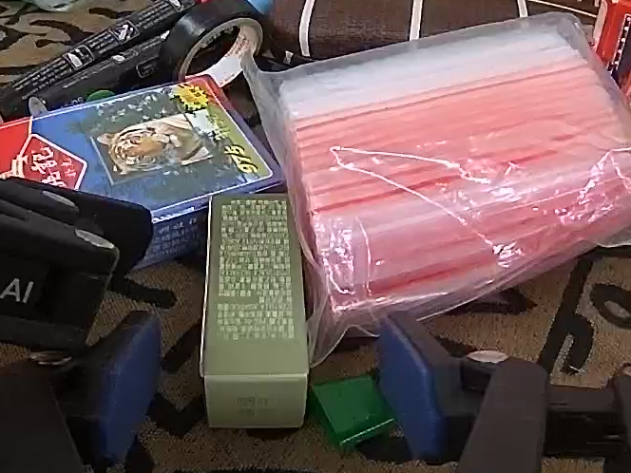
Robot gripper fingers open to 4.3 cm: is the green box at (x=258, y=301) too wide to fit between them?
A) Yes
B) No
Answer: B) No
Which direction in the image, down or up, should the small green clip be moved toward the green box at (x=258, y=301)?
A) down
B) up
Answer: B) up
The small green clip stays put; if you carried the green box at (x=258, y=301) there, would you move it right or left across the image?
A) right
B) left
Answer: A) right
